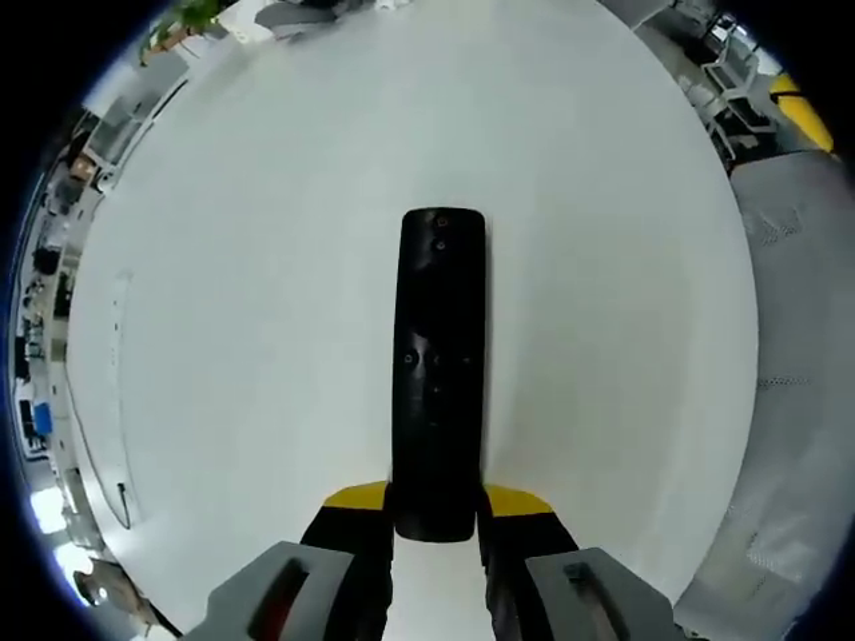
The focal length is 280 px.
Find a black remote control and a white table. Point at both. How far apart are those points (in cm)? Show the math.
Black remote control: at (437, 361), depth ≈ 10.6 cm
White table: at (267, 267), depth ≈ 13.1 cm
Gap in the image plane ≈ 10.7 cm
Depth gap = 13.1 - 10.6 = 2.5 cm
Straight-line distance = √(gap in the image plane² + depth gap²) = √(10.7² + 2.5²) = 11.0 cm
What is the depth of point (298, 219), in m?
0.13
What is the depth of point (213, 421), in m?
0.13
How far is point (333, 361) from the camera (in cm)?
12.6
